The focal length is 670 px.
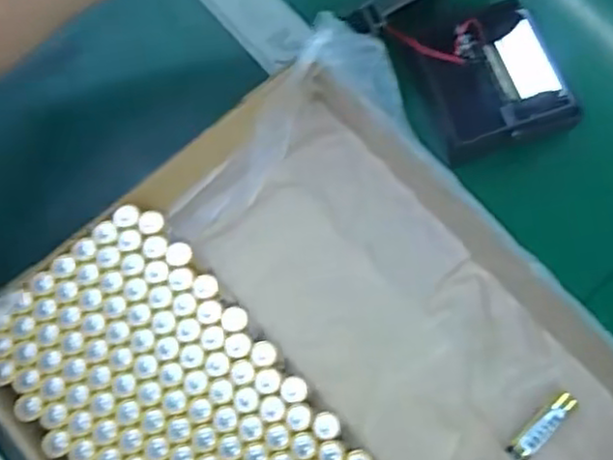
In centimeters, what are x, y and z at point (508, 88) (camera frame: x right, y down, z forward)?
(13.3, -9.2, 42.4)

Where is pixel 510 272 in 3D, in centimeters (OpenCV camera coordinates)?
(11.6, 2.4, 36.9)

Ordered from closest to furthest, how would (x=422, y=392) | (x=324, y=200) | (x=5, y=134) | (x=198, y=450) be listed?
(x=198, y=450), (x=422, y=392), (x=324, y=200), (x=5, y=134)

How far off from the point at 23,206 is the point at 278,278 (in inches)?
7.33

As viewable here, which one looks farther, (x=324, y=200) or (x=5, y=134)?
(x=5, y=134)

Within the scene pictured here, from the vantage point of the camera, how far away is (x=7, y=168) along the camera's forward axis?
1.574ft

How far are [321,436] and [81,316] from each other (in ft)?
0.473

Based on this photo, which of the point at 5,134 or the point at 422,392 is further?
the point at 5,134

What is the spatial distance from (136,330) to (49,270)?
0.061 meters

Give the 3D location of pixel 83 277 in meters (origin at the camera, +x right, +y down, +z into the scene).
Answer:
(-0.119, 0.026, 0.382)

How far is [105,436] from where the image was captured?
1.168 ft

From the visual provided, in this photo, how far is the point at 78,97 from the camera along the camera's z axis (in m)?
0.487

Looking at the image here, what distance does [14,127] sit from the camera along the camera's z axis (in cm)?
48.5

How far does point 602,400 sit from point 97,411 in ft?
0.914

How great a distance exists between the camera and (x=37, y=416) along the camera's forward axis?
364 mm

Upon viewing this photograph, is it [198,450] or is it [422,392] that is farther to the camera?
[422,392]

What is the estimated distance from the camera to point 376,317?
0.401 metres

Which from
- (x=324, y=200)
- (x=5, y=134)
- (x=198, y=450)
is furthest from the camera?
(x=5, y=134)

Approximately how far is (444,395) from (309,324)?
90 mm

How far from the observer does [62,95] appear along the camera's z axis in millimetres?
488

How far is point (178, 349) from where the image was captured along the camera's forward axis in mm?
364

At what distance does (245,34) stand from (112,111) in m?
0.107

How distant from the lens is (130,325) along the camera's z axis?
37.1 centimetres
